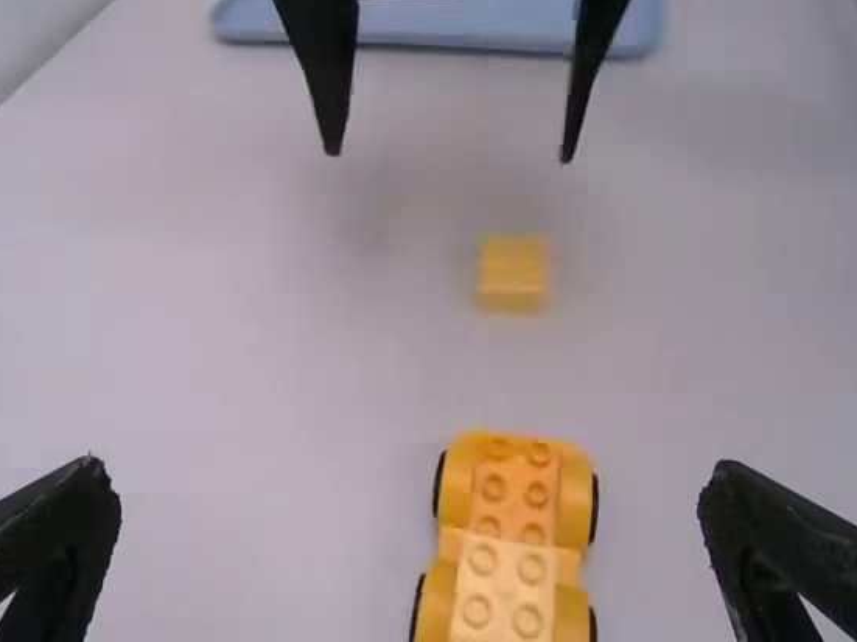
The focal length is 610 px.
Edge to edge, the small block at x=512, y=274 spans 3.6 cm.
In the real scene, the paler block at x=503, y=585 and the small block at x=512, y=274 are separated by 14.9 cm, point to point.
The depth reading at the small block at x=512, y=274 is 30.3 cm.
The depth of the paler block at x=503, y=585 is 19.5 cm.
